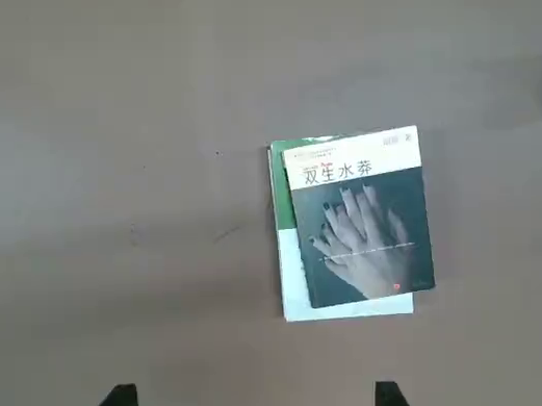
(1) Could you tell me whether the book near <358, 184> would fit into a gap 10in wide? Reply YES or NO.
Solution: YES
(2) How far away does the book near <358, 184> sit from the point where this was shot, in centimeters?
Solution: 50.3
